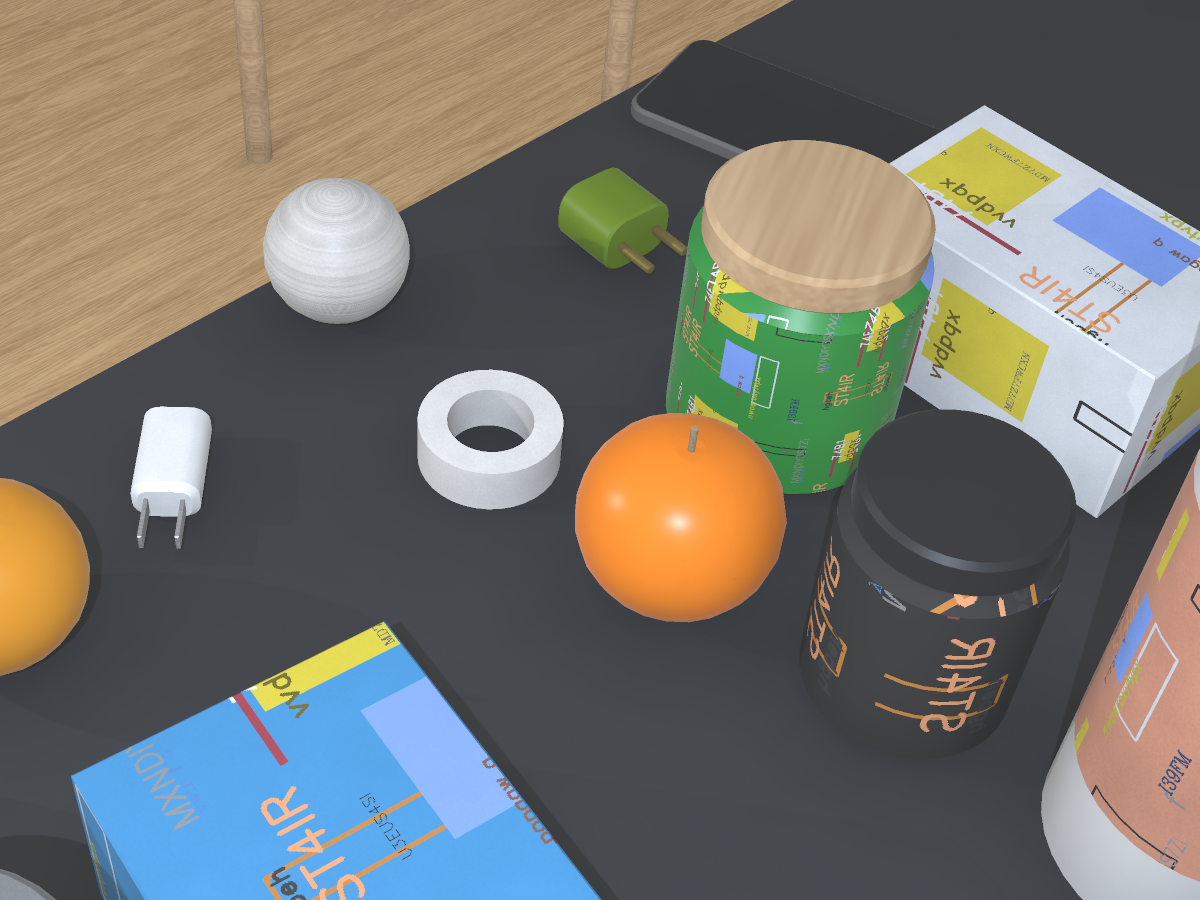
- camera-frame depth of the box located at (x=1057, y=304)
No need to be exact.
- About 63 cm
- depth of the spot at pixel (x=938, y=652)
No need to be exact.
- About 53 cm
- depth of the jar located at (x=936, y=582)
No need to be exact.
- About 52 cm
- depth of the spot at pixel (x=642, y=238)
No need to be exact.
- About 74 cm
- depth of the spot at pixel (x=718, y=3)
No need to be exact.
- About 220 cm
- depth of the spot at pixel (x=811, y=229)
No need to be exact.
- About 60 cm
